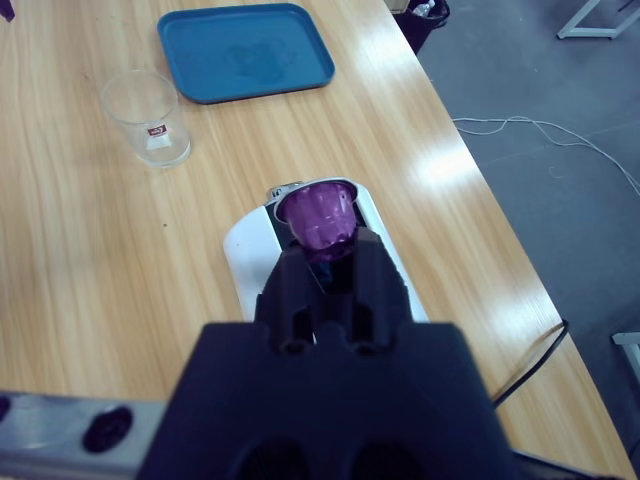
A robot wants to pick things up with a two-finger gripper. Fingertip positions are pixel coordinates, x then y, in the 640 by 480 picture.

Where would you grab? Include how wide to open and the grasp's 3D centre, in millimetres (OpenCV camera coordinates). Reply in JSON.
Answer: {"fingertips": [[104, 125], [187, 102]], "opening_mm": 90, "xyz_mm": [-204, -158, 331]}

